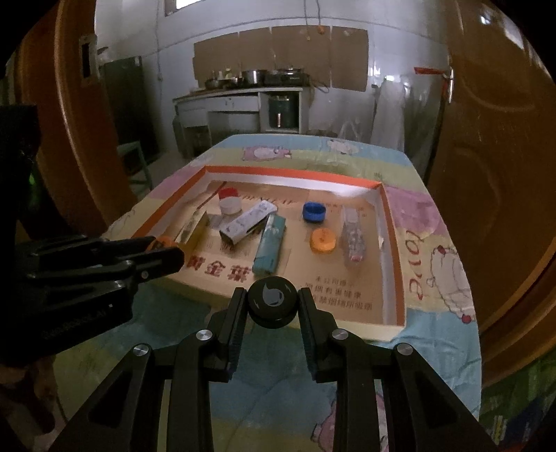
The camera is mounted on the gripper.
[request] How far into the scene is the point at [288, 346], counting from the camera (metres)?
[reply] 0.159 metres.
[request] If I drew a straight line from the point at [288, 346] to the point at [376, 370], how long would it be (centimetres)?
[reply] 10.6 centimetres.
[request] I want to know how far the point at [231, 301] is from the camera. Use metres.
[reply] 0.106 metres.
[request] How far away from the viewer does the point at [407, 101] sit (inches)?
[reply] 49.8 inches.
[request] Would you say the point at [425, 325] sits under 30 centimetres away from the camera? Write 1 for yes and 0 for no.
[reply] 1
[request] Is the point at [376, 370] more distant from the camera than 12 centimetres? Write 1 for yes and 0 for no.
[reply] 0
